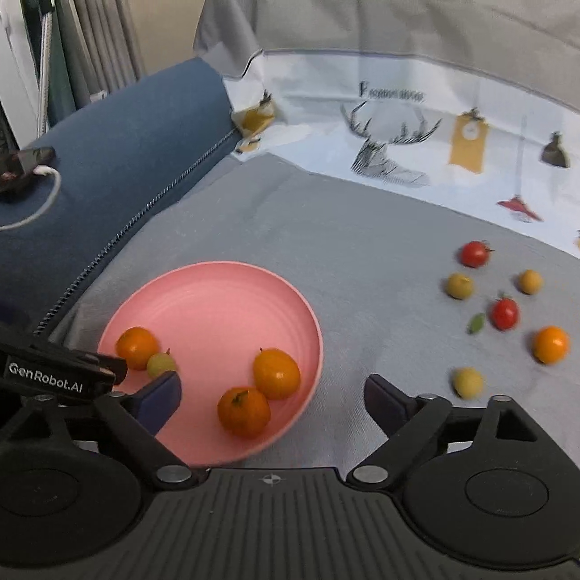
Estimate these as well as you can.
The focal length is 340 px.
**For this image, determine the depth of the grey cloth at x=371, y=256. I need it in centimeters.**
The grey cloth at x=371, y=256 sits about 36.0 centimeters away.

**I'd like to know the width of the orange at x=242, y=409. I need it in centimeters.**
Close to 3.8 centimeters.

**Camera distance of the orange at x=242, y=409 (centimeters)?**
It's 22.9 centimeters away.

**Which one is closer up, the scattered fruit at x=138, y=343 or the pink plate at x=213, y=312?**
It looks like the scattered fruit is nearer.

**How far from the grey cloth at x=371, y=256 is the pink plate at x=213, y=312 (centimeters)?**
I'd say 18.2 centimeters.

